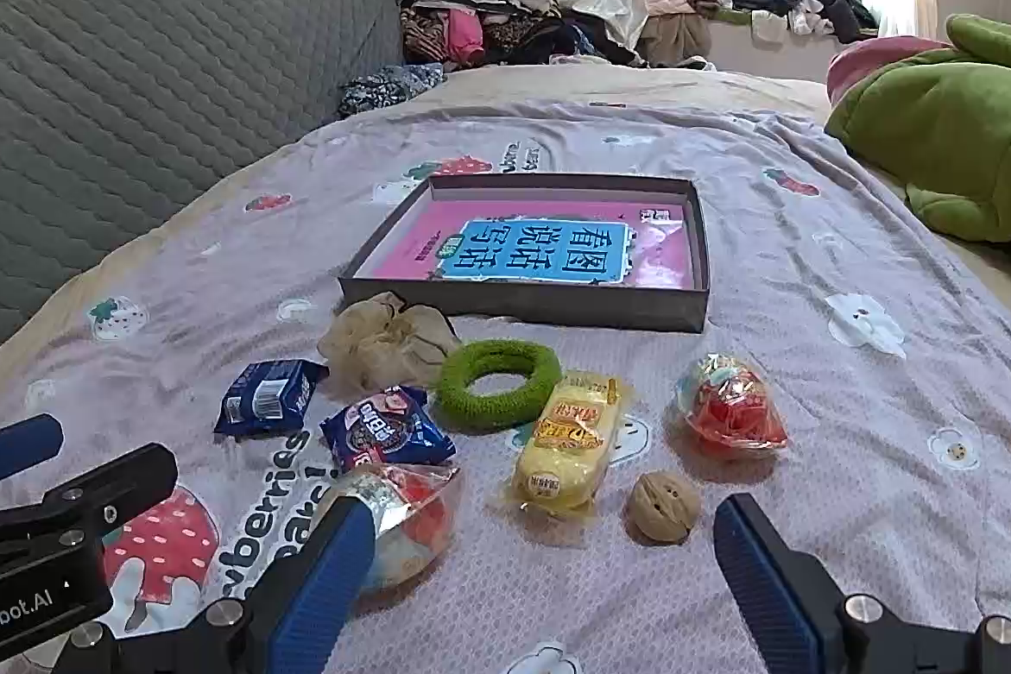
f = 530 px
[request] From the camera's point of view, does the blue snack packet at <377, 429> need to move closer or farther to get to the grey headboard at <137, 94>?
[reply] farther
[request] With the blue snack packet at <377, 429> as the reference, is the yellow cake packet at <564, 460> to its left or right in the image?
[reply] right
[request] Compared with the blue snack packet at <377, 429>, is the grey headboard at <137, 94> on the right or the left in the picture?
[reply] left
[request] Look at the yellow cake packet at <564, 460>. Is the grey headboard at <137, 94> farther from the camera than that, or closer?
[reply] farther
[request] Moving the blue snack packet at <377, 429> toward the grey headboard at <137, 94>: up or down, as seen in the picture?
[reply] up
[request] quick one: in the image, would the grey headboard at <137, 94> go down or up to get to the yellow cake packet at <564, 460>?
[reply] down
